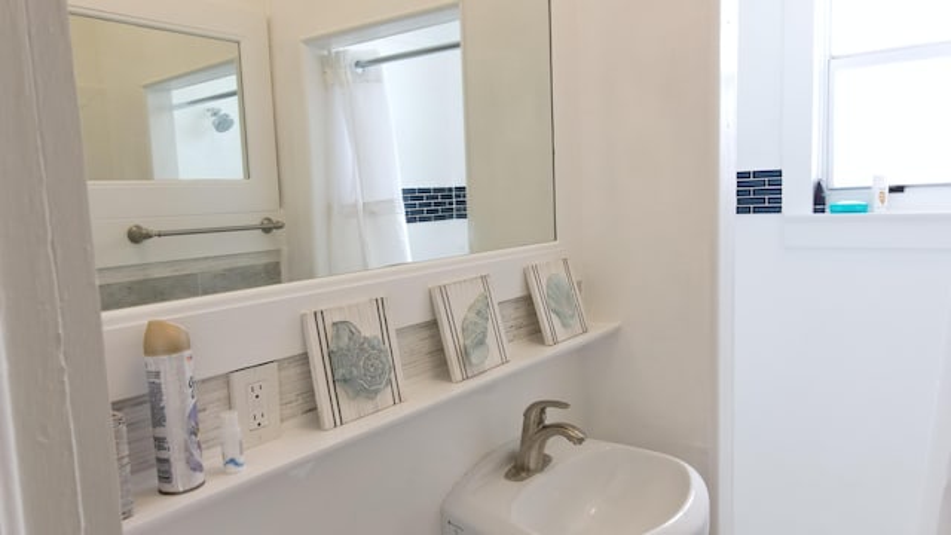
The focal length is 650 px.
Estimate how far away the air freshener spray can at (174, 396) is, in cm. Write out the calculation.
Endpoints: (162, 319), (180, 494)
True size ~ 19.7 cm
Size in pixels = sqrt((180 - 162)**2 + (494 - 319)**2) = 176 px
Distance from the camera = focal length * true size / size in pixels = 650 * 19.7 / 176 = 72.8 cm
